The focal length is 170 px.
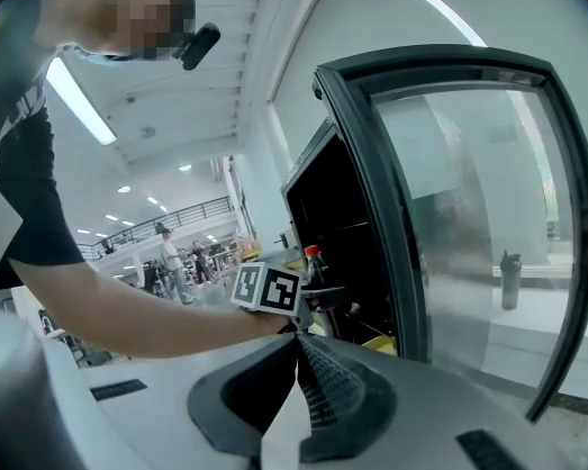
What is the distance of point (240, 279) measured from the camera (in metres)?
0.26

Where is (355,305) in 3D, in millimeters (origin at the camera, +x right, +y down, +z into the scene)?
(200, 227, 500)

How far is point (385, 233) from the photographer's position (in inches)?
5.24

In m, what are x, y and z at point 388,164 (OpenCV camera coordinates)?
(0.082, -0.063, 0.132)

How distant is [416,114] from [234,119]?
3039 mm

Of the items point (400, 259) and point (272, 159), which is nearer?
point (400, 259)

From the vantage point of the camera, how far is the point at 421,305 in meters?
0.13

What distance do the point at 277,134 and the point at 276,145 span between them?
16.7 centimetres

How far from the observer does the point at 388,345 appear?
0.43 metres

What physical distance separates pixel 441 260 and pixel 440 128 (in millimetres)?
136

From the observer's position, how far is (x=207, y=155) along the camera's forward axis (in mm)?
2618

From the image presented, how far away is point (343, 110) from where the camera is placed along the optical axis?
130 mm

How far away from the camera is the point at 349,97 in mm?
128

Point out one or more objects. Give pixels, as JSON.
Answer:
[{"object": "fridge door", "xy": [467, 216]}]

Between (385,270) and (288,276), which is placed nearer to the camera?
(385,270)

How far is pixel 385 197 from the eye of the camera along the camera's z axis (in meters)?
0.13

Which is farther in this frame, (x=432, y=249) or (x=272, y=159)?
(x=272, y=159)

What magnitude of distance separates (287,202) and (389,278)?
15.19 inches
